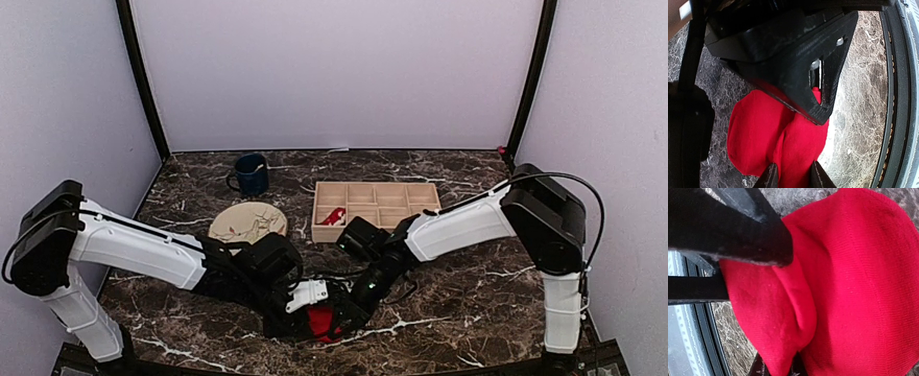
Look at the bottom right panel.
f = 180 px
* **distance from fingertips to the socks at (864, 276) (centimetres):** 5.4
